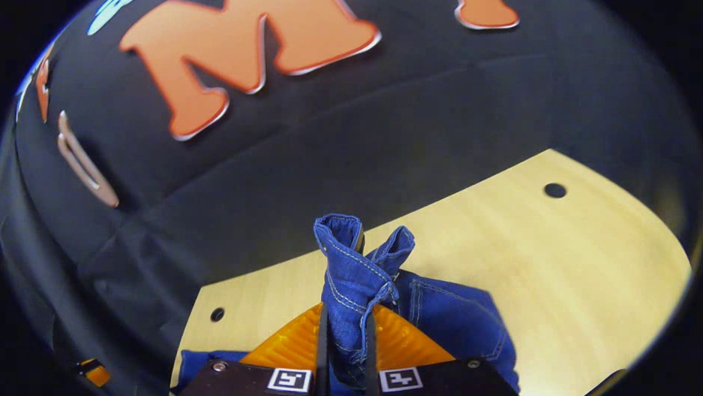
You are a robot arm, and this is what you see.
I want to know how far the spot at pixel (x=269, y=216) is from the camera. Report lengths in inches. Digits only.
19.3

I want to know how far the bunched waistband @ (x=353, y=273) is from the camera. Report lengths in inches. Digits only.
5.3

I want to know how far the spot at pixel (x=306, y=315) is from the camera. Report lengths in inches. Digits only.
4.8

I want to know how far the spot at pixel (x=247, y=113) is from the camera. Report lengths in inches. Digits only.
13.4

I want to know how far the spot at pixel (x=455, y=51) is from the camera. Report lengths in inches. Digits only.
12.5

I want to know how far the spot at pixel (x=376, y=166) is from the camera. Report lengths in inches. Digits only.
17.8

